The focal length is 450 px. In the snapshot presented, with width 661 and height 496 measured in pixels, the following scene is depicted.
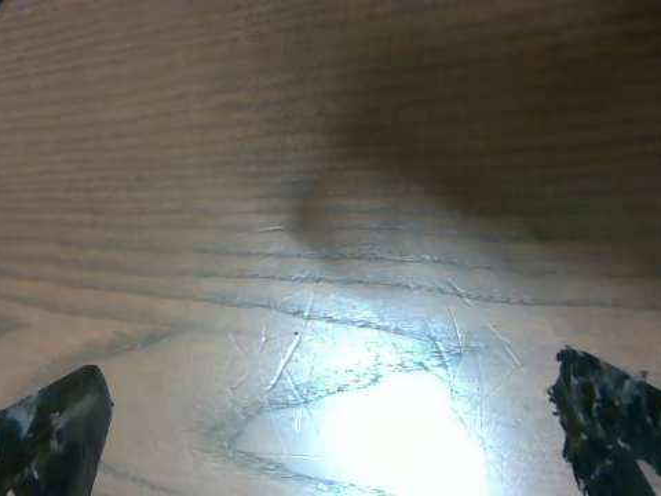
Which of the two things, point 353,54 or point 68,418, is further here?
point 353,54

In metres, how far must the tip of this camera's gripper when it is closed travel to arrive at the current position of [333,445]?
0.078

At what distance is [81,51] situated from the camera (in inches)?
6.43

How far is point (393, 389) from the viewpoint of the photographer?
0.154m

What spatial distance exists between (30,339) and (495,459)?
0.194 meters

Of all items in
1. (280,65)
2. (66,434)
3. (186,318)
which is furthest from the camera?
(186,318)

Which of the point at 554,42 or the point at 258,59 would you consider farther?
the point at 258,59

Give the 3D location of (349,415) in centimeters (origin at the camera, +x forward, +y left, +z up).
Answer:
(16.0, -0.7, -6.0)

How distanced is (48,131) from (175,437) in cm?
13.3

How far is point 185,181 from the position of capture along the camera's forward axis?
161mm

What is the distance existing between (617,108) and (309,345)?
119 millimetres

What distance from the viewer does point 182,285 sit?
16.9 centimetres

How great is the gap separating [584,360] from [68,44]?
0.208m

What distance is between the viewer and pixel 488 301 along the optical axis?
14.1 cm

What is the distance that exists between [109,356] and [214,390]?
1.93 inches

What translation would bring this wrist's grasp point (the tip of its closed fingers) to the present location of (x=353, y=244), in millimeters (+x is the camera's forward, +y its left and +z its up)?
(54, -10, 36)

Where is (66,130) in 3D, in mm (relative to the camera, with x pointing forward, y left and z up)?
(171, 103, 46)

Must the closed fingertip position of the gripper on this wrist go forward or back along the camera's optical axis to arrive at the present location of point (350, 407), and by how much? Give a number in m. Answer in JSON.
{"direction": "forward", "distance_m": 0.064}

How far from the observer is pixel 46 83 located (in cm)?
17.0

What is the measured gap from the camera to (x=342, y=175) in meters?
0.146

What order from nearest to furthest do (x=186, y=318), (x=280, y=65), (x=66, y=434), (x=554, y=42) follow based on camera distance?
(x=66, y=434) < (x=554, y=42) < (x=280, y=65) < (x=186, y=318)

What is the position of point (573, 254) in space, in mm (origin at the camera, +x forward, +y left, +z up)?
(133, -72, -2)

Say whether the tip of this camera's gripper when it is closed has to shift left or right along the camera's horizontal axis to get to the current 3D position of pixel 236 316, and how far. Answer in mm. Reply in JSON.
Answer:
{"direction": "left", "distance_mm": 33}

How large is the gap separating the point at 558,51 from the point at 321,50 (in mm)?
69

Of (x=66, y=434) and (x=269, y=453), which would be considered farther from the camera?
(x=269, y=453)

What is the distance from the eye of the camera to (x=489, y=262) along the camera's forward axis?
139mm

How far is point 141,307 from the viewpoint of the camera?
17.5 centimetres
